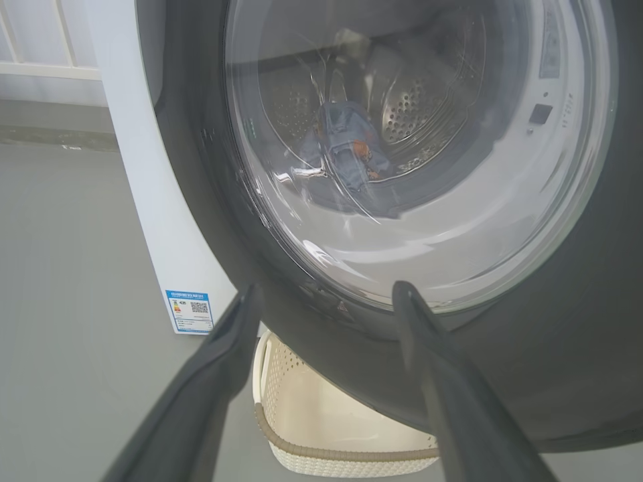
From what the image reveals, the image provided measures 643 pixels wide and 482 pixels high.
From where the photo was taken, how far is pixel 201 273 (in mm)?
489

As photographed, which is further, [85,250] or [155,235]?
[85,250]

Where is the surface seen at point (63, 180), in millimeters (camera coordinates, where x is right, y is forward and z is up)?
(-719, 913, 169)

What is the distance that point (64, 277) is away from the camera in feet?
2.220

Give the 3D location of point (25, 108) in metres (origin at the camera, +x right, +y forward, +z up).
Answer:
(-0.970, 1.049, 0.433)

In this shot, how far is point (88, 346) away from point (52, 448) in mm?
165

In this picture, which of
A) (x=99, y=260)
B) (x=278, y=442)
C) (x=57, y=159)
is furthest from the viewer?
(x=57, y=159)

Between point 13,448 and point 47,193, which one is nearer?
point 13,448

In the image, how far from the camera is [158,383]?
0.522 m

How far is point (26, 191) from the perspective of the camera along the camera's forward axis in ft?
2.821

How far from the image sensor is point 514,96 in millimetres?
348

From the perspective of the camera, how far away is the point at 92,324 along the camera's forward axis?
59.7 centimetres

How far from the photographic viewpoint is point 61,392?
1.635ft

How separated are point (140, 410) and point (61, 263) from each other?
16.24 inches

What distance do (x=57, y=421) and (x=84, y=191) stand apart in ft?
2.086

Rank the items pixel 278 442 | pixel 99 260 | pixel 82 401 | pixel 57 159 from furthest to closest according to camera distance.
pixel 57 159, pixel 99 260, pixel 82 401, pixel 278 442

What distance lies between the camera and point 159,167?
0.384 m

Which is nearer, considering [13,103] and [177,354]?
[177,354]

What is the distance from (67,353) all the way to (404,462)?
1.817 feet

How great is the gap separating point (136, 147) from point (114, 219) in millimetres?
535

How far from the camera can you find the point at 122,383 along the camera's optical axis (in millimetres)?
519

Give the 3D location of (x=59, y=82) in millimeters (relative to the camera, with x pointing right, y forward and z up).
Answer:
(-838, 1027, 510)

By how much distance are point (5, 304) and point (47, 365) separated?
18.9cm
